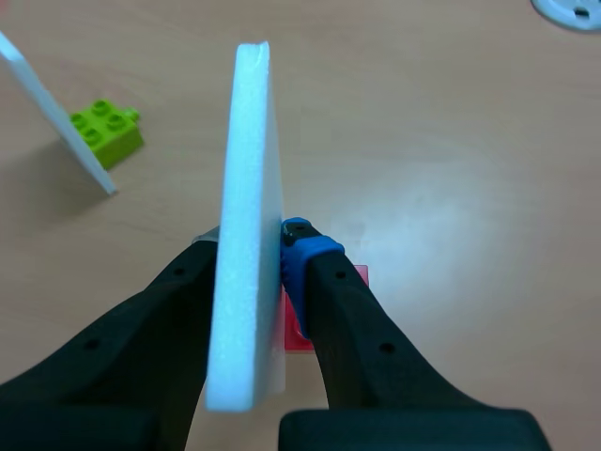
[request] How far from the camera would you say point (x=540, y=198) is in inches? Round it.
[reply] about 9 inches
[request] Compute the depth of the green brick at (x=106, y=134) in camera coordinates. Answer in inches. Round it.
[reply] about 9 inches
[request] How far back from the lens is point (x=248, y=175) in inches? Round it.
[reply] about 3 inches
